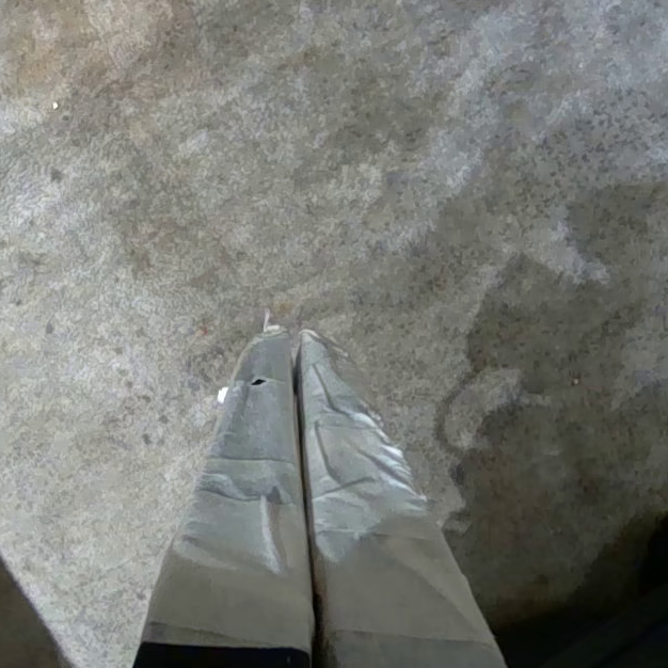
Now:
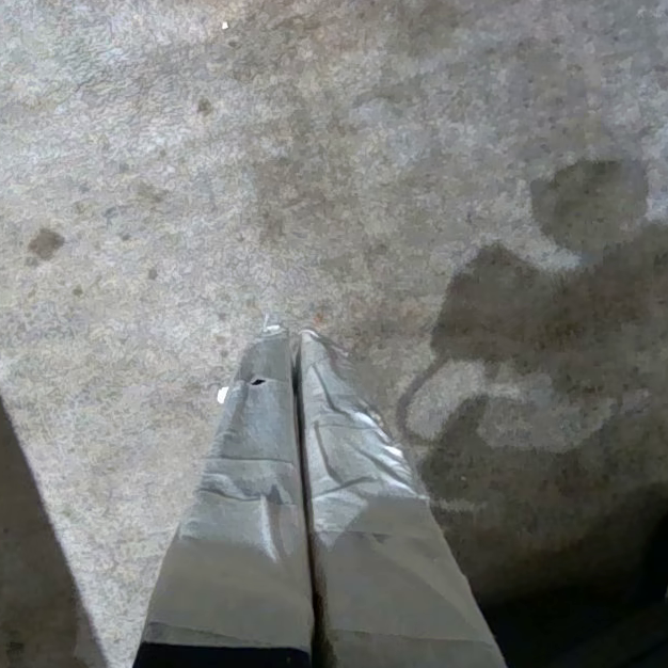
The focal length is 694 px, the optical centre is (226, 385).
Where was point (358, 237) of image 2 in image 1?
[216, 251]
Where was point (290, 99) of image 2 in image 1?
[126, 150]
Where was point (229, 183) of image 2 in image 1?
[94, 233]
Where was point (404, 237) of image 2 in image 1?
[258, 240]
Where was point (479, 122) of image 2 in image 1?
[292, 126]
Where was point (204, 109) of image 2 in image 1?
[56, 177]
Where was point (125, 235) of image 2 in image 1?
[17, 300]
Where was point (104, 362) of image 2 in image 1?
[26, 417]
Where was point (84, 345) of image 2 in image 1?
[6, 406]
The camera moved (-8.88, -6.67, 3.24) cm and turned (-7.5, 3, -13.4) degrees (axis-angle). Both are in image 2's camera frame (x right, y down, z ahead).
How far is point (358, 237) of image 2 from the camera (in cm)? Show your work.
Same point in image 1: (216, 251)
Lens distortion: small
With the camera's turn undone = (216, 251) rotated by (7.5, -3, 13.4) degrees = (222, 151)
Disparity in x = 222 - 358 = -136 px
Pixels from centre = 222 - 226 = -4 px
Depth = (focal length · move right - pixels from centre · move ahead) / disparity = (694 · (-8.88) - (-4) · 3.24) / (-136) = (-6162.72 - (-12.96)) / (-136) = -6149.76 / (-136) = 45.2 cm
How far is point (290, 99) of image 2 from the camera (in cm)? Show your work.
Same point in image 1: (126, 150)
Lens distortion: small
With the camera's turn undone = (126, 150) rotated by (7.5, -3, 13.4) degrees = (154, 19)
Disparity in x = 154 - 290 = -136 px
Pixels from centre = 154 - 226 = -72 px
Depth = (focal length · move right - pixels from centre · move ahead) / disparity = (694 · (-8.88) - (-72) · 3.24) / (-136) = (-6162.72 - (-233.28)) / (-136) = -5929.44 / (-136) = 43.6 cm
